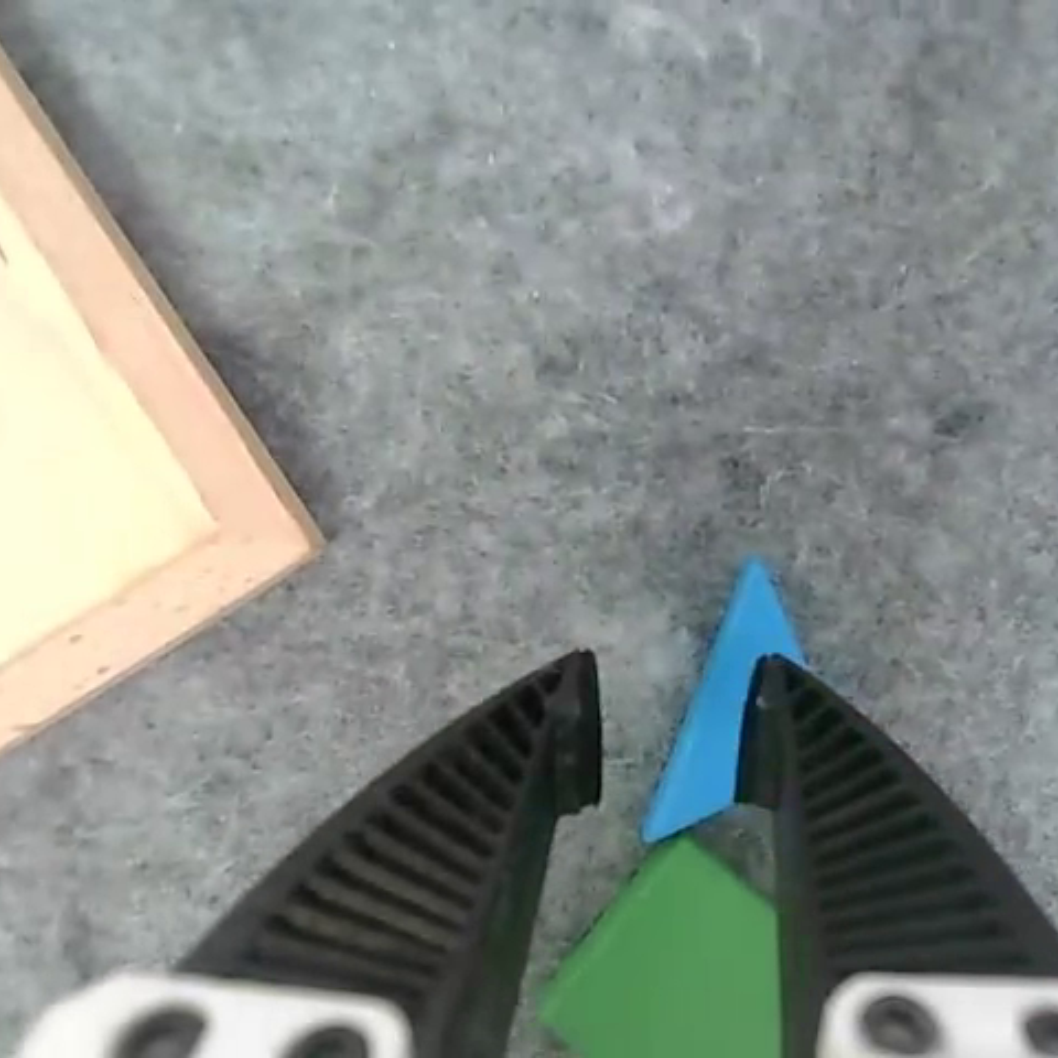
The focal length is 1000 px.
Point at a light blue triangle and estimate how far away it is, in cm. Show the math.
Location: (715, 706)
Endpoints: (690, 825), (780, 595)
Span in pixels = √((780 − 690)² + (825 − 595)²) = 247 px
Physical span ≈ 3.9 cm
Distance = focal length × physical span ÷ span in pixels = 1000 × 3.9 ÷ 247 = 15.8 cm
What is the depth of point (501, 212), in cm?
16.3
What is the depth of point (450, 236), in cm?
16.2
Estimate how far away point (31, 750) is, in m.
0.158
